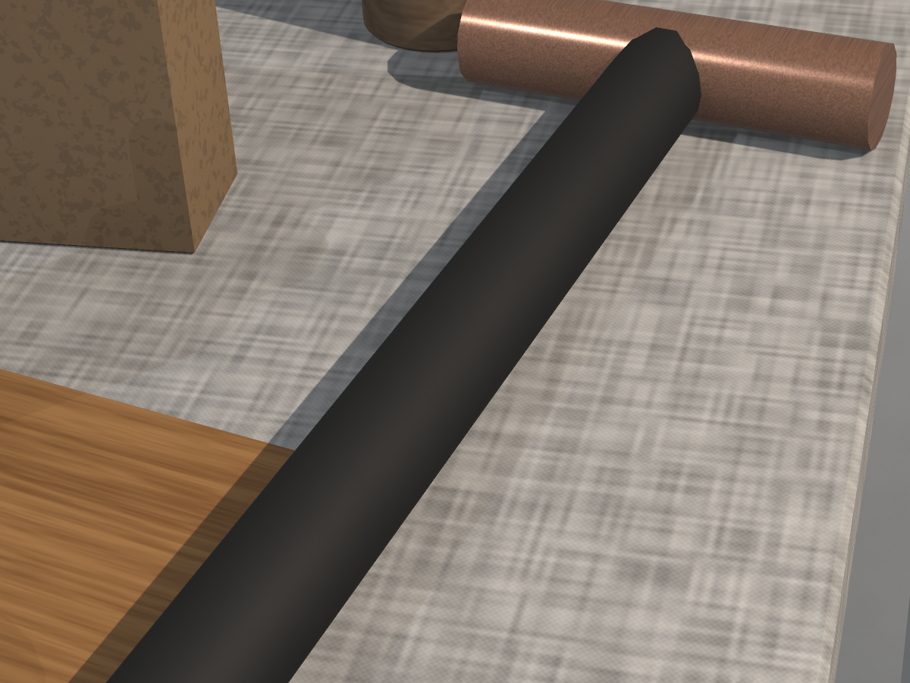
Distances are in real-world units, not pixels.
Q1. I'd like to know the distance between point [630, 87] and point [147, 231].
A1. Roughly 121 mm

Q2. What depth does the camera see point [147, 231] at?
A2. Roughly 482 mm

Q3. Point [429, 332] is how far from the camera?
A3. Roughly 408 mm

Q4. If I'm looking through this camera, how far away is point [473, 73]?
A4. Roughly 536 mm

